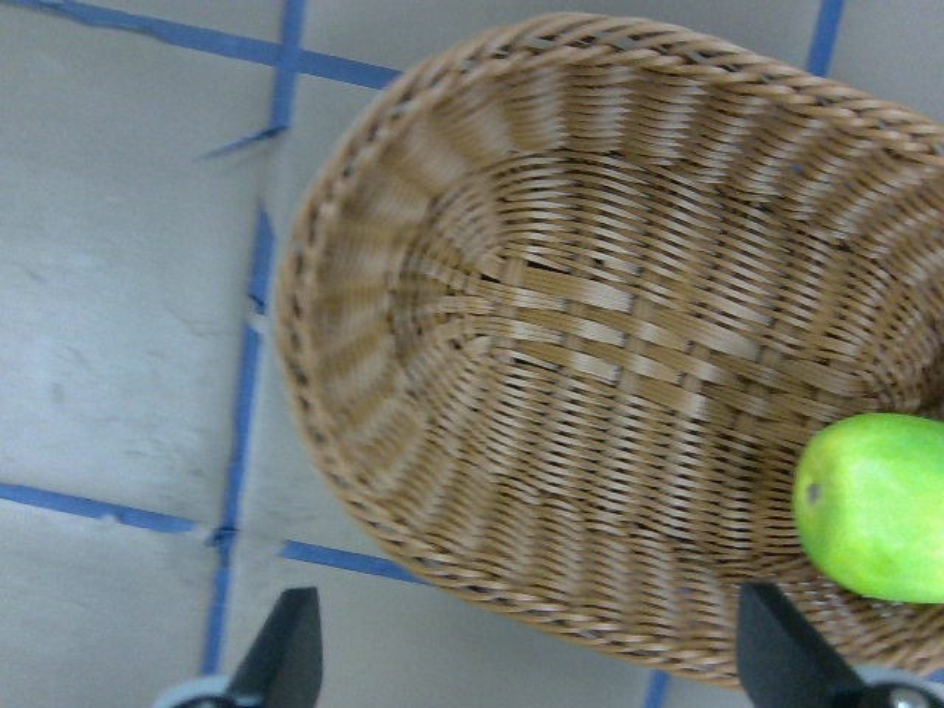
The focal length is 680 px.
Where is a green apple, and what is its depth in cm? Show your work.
Position in the image: (870, 472)
Endpoints: (868, 413), (868, 596)
Size in the image = 596 - 413 = 183 px
True size ≈ 8.0 cm
Depth = focal length × true size / size in the image = 680 × 8.0 / 183 = 29.7 cm
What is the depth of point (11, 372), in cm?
33.8
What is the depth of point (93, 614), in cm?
36.0
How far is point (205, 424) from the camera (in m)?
0.341
